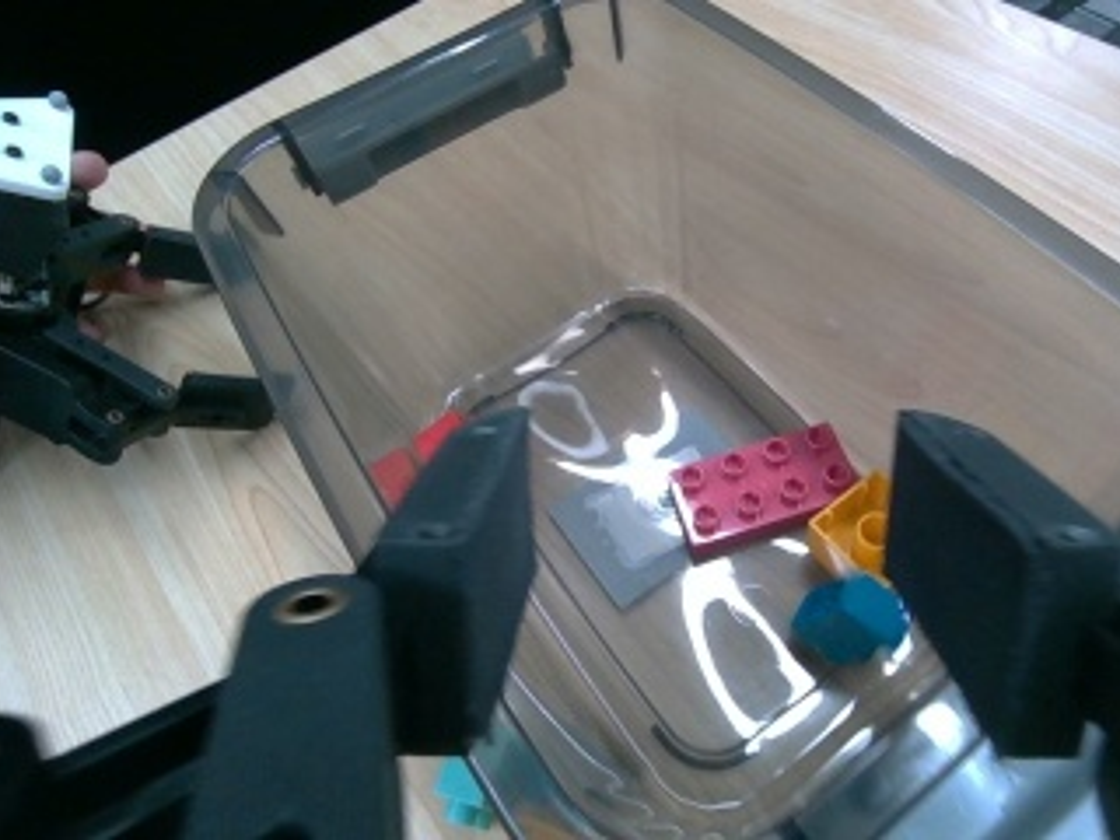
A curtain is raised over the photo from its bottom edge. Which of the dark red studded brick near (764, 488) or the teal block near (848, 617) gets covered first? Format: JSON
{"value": "the teal block"}
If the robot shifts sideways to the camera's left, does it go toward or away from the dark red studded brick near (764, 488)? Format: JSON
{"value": "away from"}
